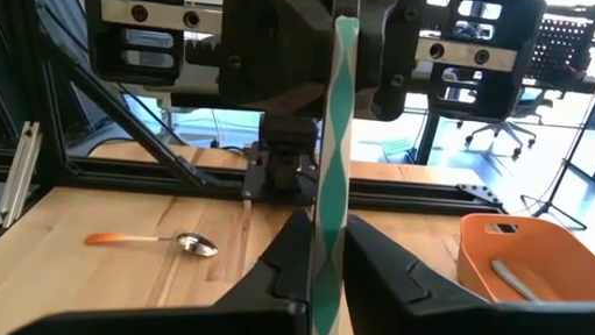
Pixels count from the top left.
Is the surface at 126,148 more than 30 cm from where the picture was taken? yes
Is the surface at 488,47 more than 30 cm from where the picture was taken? no
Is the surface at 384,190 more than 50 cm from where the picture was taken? yes
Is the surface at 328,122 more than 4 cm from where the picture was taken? yes
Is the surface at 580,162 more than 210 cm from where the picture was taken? yes
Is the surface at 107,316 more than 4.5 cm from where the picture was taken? no
